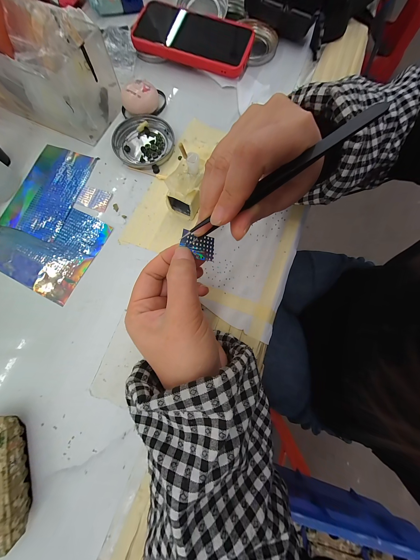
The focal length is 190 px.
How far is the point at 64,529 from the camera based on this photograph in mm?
166

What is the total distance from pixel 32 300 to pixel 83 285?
0.187 ft

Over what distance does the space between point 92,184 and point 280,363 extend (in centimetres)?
37.2

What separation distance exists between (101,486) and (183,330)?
188mm

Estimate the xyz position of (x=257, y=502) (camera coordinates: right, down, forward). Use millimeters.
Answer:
(31, 147, 122)

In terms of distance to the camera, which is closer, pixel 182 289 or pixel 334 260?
pixel 182 289

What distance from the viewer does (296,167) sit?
4.25 inches

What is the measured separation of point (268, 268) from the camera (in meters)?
0.217

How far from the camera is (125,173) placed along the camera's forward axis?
0.241 metres

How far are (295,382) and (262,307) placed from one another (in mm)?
193

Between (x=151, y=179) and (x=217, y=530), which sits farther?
(x=151, y=179)

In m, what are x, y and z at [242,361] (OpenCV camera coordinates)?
(0.022, 0.055, 0.125)

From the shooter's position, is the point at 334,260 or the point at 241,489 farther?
the point at 334,260

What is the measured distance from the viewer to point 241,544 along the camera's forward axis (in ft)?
0.356

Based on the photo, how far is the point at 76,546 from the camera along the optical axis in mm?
163

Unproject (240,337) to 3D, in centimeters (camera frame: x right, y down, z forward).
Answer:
(3.3, 6.1, 19.7)

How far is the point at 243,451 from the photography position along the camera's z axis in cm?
12.2

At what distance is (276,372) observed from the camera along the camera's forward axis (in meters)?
0.296

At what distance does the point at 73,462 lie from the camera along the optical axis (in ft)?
0.578

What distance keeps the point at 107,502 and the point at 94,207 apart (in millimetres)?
303

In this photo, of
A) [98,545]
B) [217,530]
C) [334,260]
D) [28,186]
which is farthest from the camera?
[334,260]

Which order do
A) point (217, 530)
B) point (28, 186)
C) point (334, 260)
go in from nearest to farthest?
point (217, 530)
point (28, 186)
point (334, 260)

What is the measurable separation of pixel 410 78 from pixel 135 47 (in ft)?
1.170
